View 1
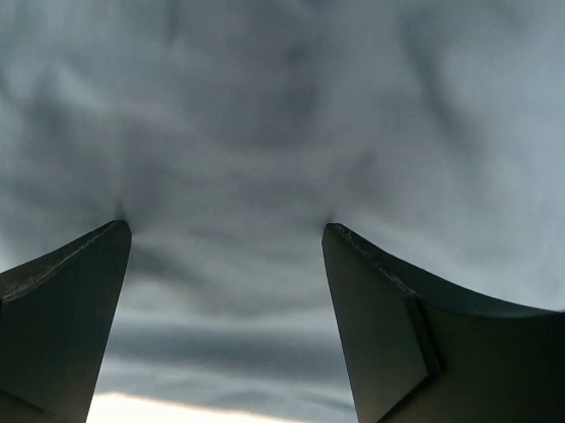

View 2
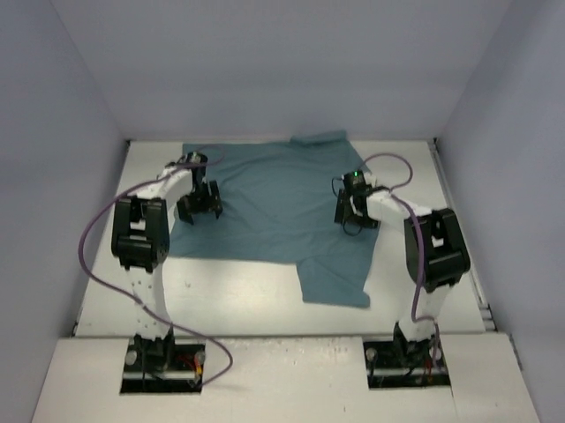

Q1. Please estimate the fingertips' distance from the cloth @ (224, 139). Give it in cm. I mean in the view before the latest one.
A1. Approx. 3.8 centimeters

